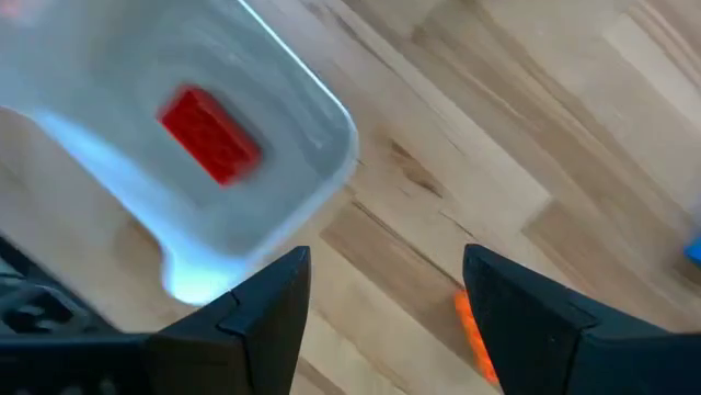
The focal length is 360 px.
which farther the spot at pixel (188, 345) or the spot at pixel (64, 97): spot at pixel (64, 97)
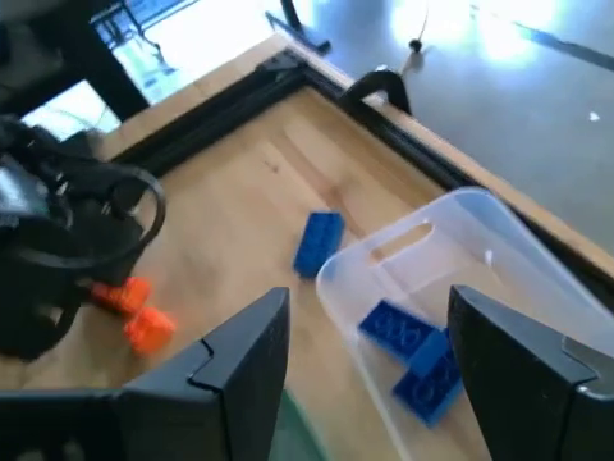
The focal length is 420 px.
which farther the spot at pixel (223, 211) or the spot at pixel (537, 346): spot at pixel (223, 211)
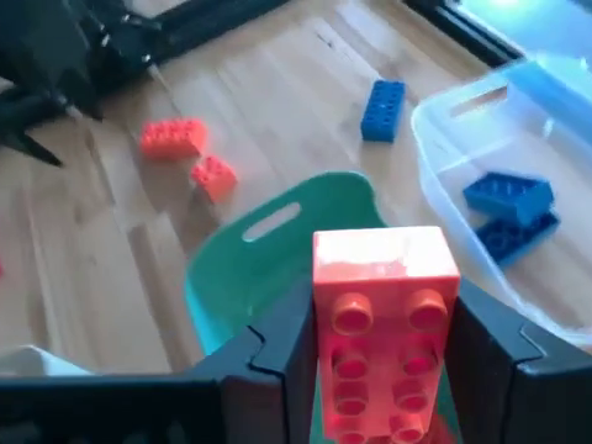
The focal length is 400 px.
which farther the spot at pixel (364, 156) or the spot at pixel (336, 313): spot at pixel (364, 156)
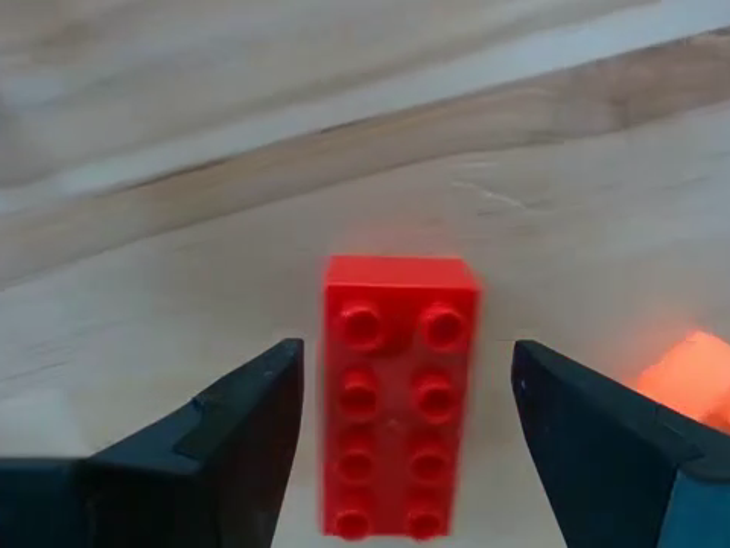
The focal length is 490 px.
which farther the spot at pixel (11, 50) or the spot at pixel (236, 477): spot at pixel (11, 50)
